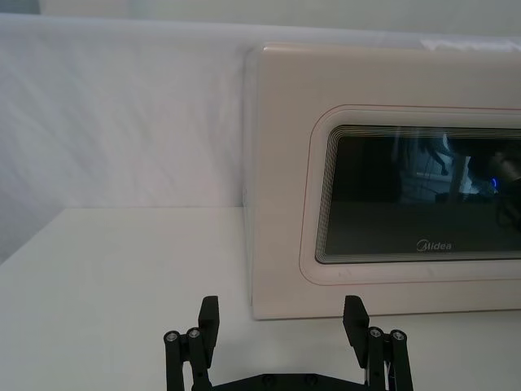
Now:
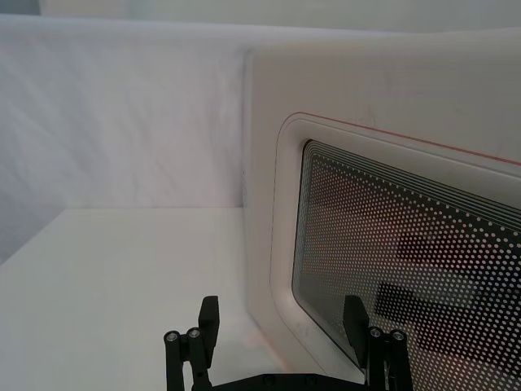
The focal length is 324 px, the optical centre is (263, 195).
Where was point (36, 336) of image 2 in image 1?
[36, 336]
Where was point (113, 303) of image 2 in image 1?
[113, 303]
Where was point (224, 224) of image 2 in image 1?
[224, 224]
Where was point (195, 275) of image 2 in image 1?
[196, 275]
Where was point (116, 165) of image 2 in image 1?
[116, 165]
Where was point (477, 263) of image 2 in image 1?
moved
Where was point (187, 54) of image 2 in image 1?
[187, 53]
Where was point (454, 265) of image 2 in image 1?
moved
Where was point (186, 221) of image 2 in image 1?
[185, 220]
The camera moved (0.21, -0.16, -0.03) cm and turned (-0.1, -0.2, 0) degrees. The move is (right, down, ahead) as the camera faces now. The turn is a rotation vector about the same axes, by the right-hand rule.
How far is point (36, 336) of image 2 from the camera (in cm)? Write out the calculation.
Match in image 1: (36, 336)
Lens distortion: small
Corrected for the turn = (36, 336) rotated by (0.1, 0.2, 0) degrees = (38, 335)
Disparity in x = 38 − 36 = 2 px, too small to triangulate
Estimated depth ≈ 29.9 cm
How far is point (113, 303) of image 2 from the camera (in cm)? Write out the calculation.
Match in image 1: (113, 303)
Lens distortion: small
Corrected for the turn = (113, 303) rotated by (0.1, 0.2, 0) degrees = (114, 302)
Disparity in x = 114 − 113 = 1 px, too small to triangulate
Estimated depth ≈ 34.3 cm
